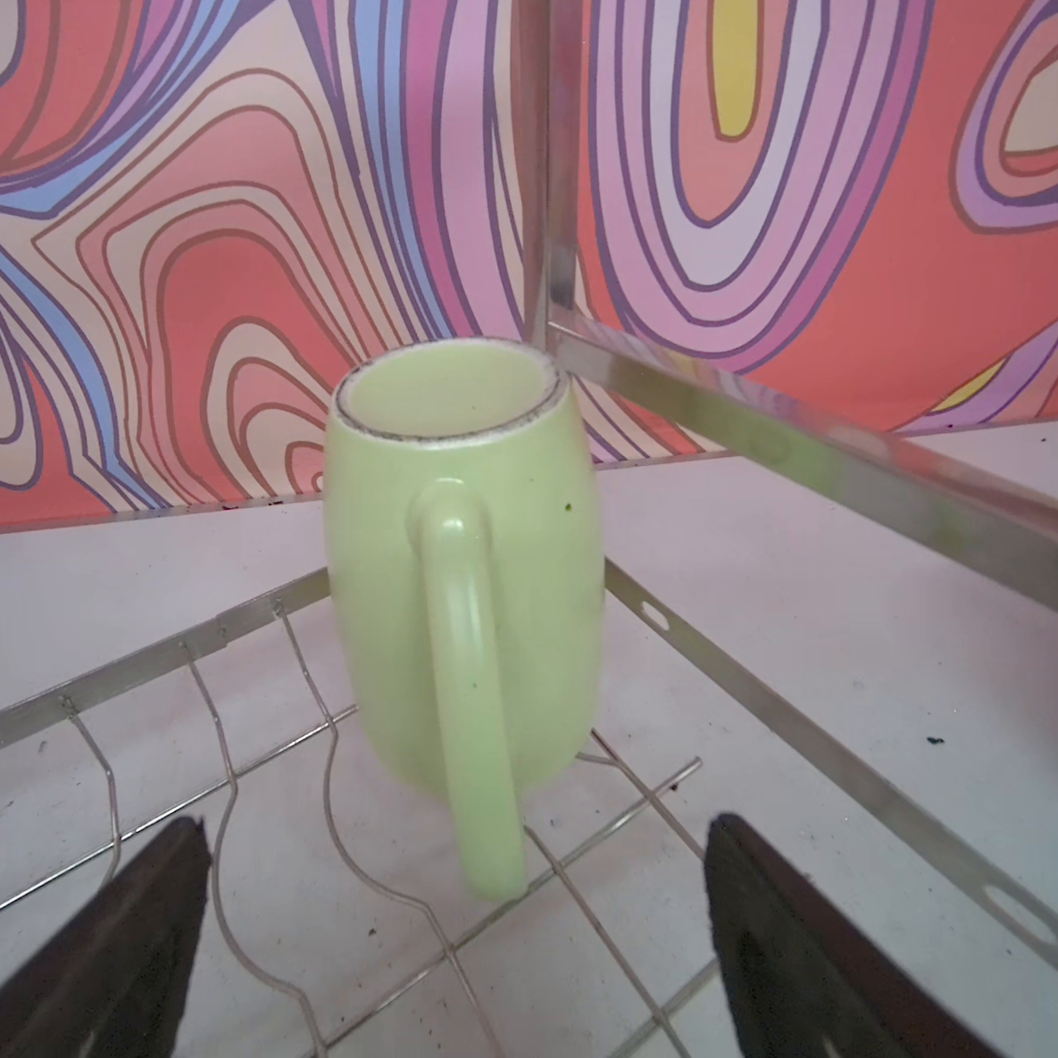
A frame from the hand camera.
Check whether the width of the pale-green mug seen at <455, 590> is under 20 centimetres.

yep

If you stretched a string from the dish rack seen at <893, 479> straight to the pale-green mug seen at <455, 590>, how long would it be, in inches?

3.3 inches

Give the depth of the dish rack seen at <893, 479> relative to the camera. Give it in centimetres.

11.2 centimetres

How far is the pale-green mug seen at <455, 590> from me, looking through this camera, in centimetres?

12.3 centimetres

